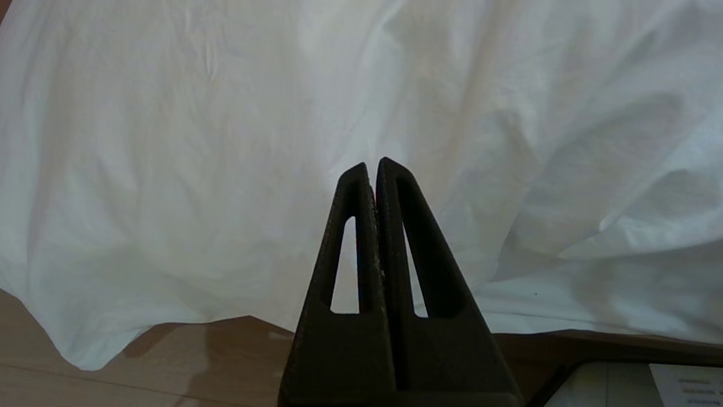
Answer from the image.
<question>Determine whether the spot at 207,354 or the spot at 10,258 is closer to the camera.</question>
<answer>The spot at 10,258.</answer>
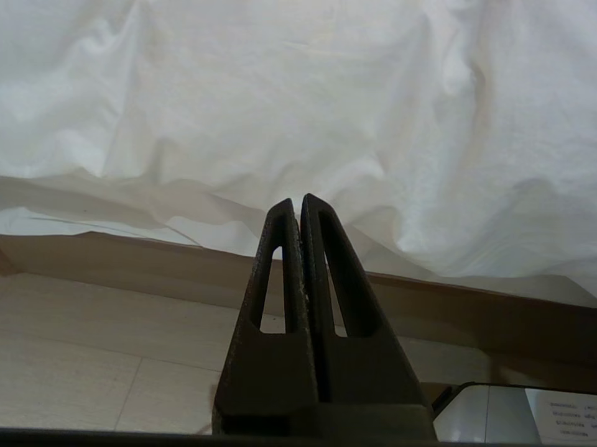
<question>Determine whether the spot at 229,280 or the spot at 532,233 is closer to the camera.</question>
<answer>The spot at 532,233.</answer>
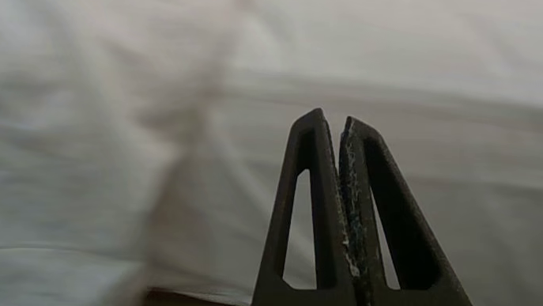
<question>Determine whether the spot at 180,242 or the spot at 348,10 is closer to the camera.</question>
<answer>The spot at 348,10.</answer>
